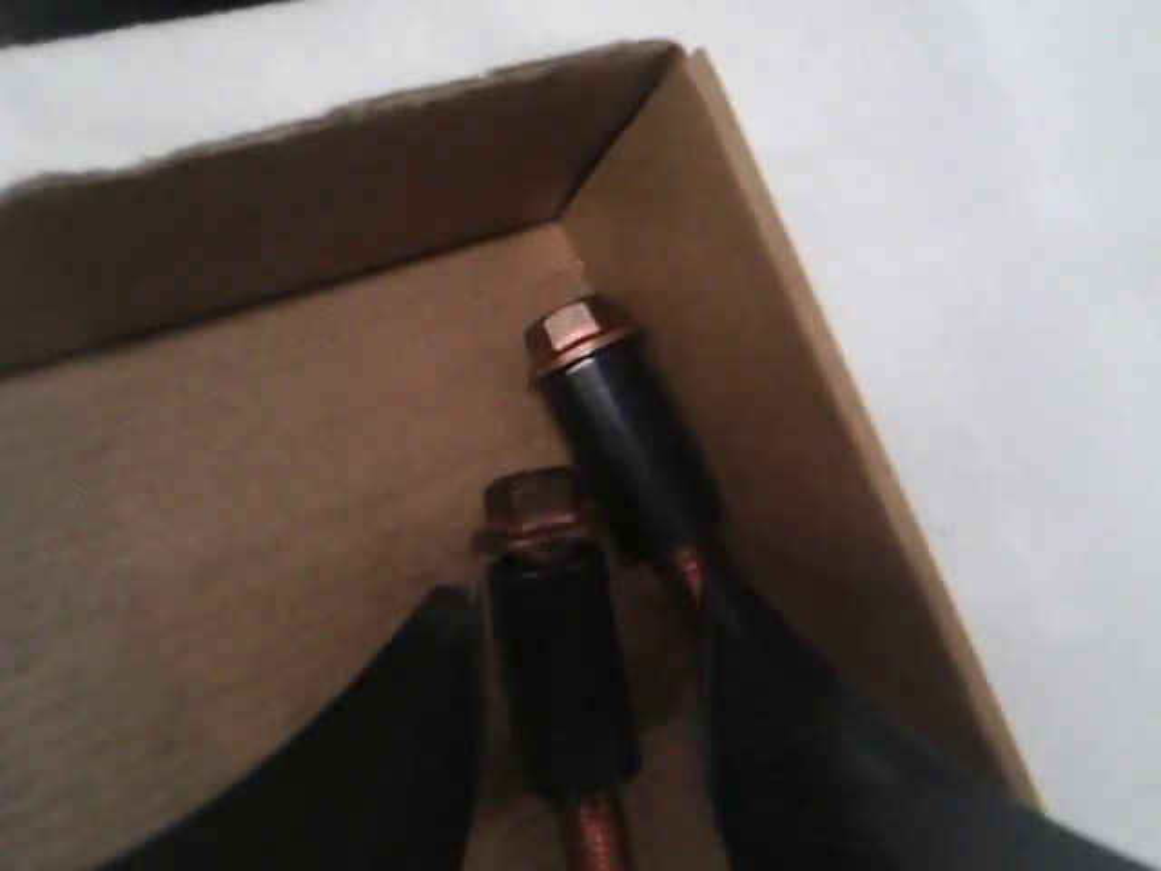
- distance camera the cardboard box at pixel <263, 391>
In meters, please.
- It's roughly 0.137 meters from the lens.
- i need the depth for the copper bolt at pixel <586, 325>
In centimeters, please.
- 14.1 centimeters, roughly.
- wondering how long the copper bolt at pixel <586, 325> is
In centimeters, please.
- 1.7 centimeters.
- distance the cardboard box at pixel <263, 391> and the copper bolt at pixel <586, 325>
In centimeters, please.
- Around 5.1 centimeters, point to point.
